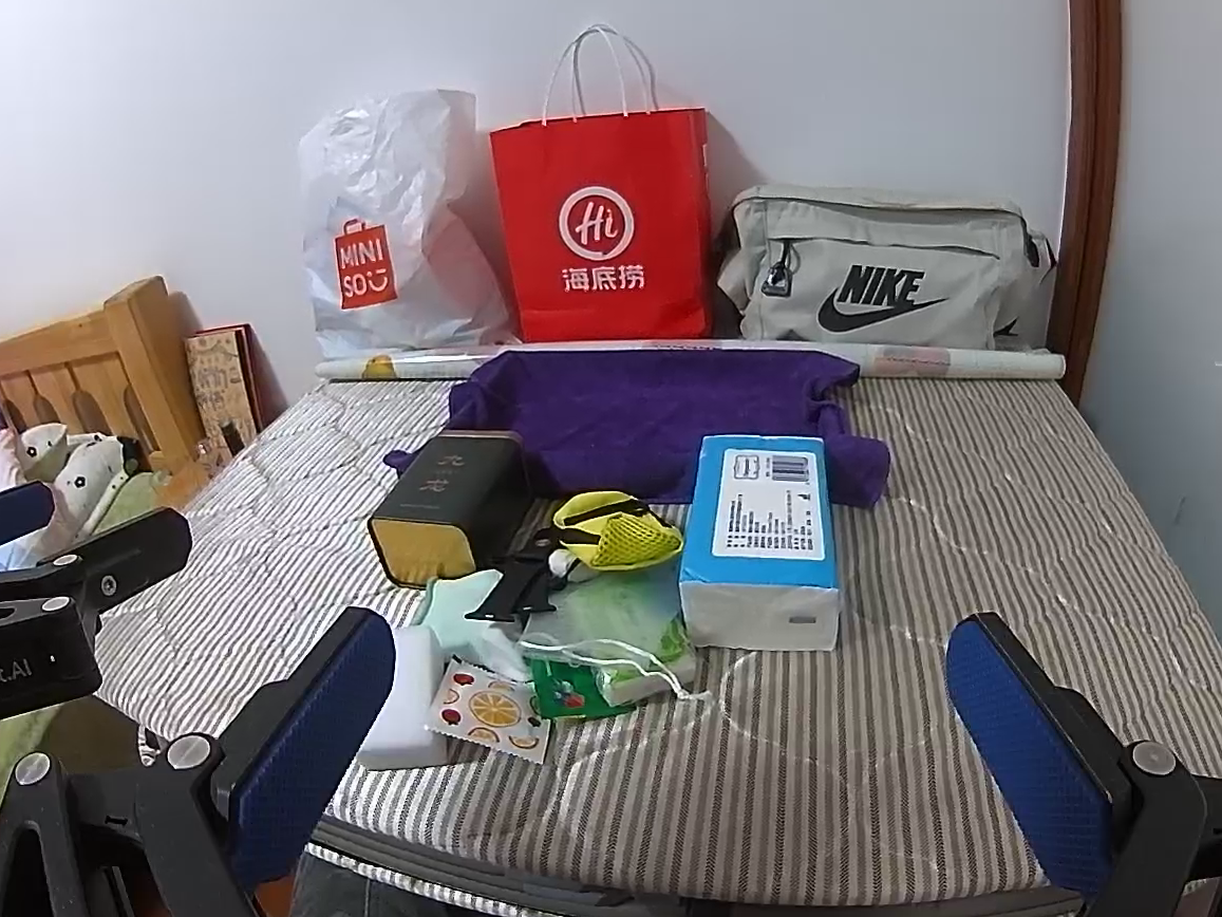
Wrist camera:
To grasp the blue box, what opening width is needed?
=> 8.7 cm
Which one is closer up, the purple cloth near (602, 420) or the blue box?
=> the blue box
